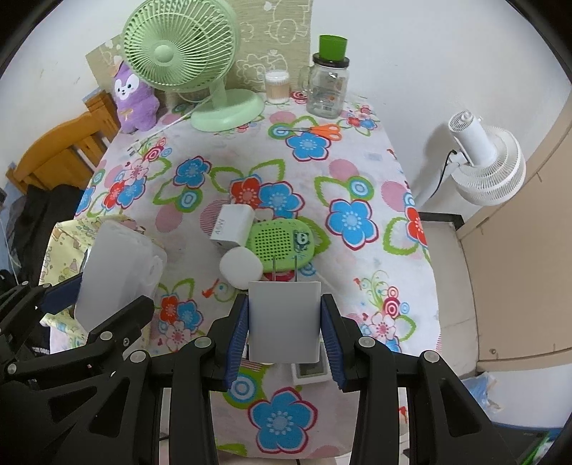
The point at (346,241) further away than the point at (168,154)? No
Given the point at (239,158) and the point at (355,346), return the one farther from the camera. point at (239,158)
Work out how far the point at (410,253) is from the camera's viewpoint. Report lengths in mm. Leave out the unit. 291
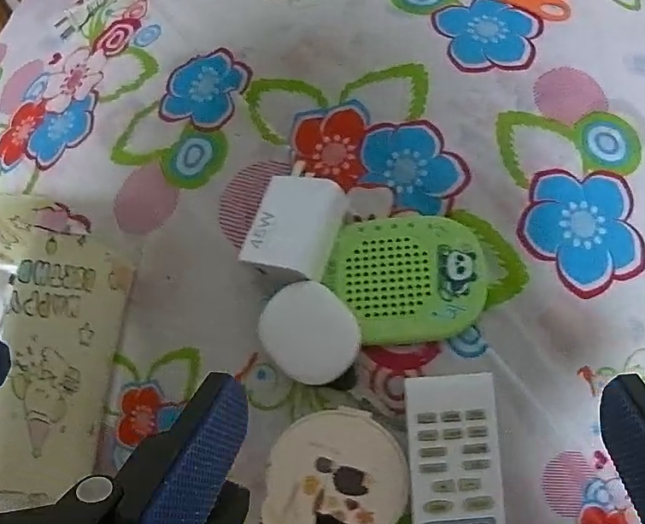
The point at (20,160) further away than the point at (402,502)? Yes
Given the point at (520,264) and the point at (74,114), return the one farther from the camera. point at (74,114)
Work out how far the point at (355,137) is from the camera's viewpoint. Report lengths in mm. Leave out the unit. 338
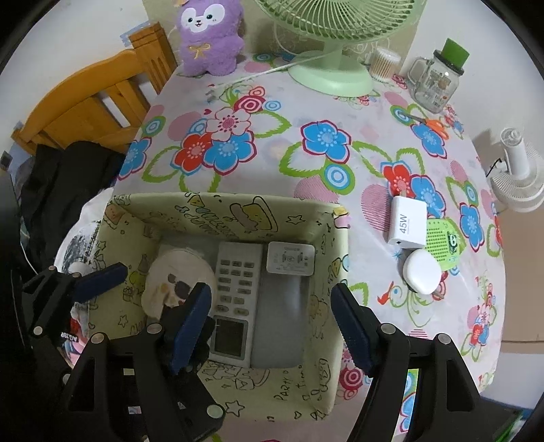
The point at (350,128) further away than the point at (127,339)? Yes
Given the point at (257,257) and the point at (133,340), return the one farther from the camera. point at (257,257)
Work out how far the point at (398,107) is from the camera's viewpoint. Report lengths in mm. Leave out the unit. 296
